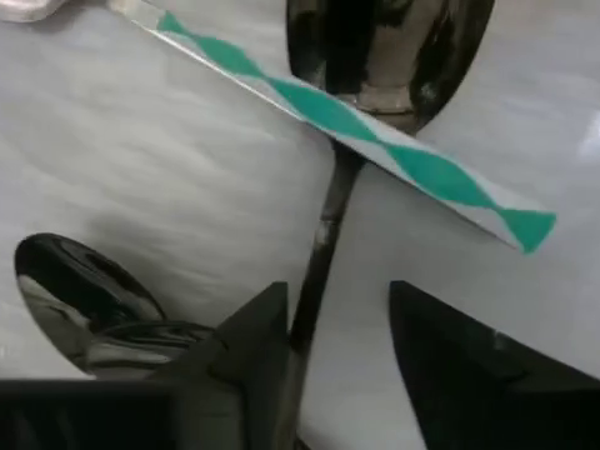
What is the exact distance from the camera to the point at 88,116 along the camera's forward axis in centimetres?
11.4

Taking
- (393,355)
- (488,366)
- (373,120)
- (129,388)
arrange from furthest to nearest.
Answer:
1. (393,355)
2. (373,120)
3. (488,366)
4. (129,388)

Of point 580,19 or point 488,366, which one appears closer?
point 488,366

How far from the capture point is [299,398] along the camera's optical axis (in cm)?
12.1

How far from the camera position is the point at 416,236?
108mm

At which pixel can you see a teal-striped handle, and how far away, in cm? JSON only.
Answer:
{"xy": [346, 118], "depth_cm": 9.2}

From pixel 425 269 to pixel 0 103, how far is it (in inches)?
5.15

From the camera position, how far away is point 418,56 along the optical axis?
89 millimetres

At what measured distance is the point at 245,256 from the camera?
0.116 m

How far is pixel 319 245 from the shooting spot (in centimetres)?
11.2

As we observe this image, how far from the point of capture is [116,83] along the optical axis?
0.363 feet

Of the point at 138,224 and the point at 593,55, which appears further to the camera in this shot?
the point at 138,224

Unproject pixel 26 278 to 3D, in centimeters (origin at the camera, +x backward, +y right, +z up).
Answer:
(-10.1, -6.9, -1.3)

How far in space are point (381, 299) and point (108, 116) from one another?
9.2cm

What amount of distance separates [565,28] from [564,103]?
0.056ft

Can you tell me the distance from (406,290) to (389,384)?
3.6cm

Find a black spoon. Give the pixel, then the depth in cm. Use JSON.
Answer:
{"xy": [328, 238], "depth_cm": 11.1}

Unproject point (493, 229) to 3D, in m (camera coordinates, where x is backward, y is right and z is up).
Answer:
(-0.101, 0.048, -0.001)

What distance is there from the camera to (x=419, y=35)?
0.288 feet
